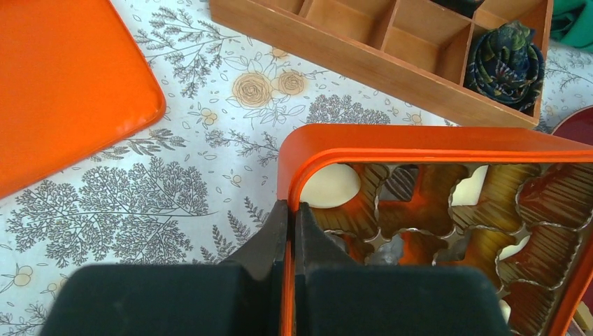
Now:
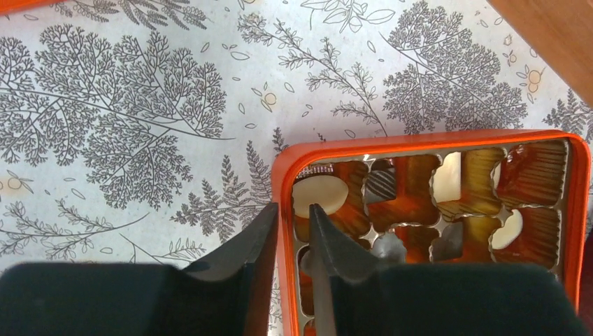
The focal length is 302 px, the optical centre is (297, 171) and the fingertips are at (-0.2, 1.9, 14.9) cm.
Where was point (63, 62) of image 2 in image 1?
[97, 190]
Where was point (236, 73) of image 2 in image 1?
[210, 168]
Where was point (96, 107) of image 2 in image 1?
[119, 213]
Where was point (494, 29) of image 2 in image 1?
[375, 98]
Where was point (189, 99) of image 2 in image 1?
[182, 192]
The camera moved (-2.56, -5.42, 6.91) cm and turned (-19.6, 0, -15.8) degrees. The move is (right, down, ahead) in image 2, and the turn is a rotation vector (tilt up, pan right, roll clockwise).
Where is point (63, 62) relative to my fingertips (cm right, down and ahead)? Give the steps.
In image 1: (97, 190)
Lens distortion: small
Without the rotation = (97, 190) rotated by (19.6, 0, 15.8) degrees = (100, 25)
Disparity in x = 100 - 63 = 37 px
Pixels from centre = 100 - 297 = -197 px
Depth = (focal length × move right - pixels from centre × move ahead) / disparity = (302 × (-2.56) - (-197) × 6.91) / 37 = (-773.12 - (-1361.27)) / 37 = 588.15 / 37 = 15.9 cm
Right of the camera ≈ -12.5 cm
Down from the camera ≈ -5.8 cm
Offset = (right, down, depth) - fingertips = (-12.5, -5.8, 15.9) - (-0.2, 1.9, 14.9) = (-12.3, -7.7, 1.0) cm
Is that point where the fingertips would close? no
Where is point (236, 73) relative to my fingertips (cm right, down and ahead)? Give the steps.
In image 1: (210, 168)
Lens distortion: small
Without the rotation = (210, 168) rotated by (19.6, 0, 15.8) degrees = (223, 35)
Disparity in y = 35 - 73 = -38 px
Pixels from centre = 35 - 171 = -136 px
Depth = (focal length × move down - pixels from centre × move ahead) / disparity = (302 × (-5.42) - (-136) × 6.91) / (-38) = (-1636.84 - (-939.76)) / (-38) = -697.08 / (-38) = 18.3 cm
Right of the camera = (x - centre x) × depth / focal length = (236 - 297) × 18.3 / 302 = -3.7 cm
Down from the camera = (y - centre y) × depth / focal length = (73 - 171) × 18.3 / 302 = -5.9 cm
Offset = (right, down, depth) - fingertips = (-3.7, -5.9, 18.3) - (-0.2, 1.9, 14.9) = (-3.5, -7.8, 3.4) cm
Is that point where the fingertips would close? no
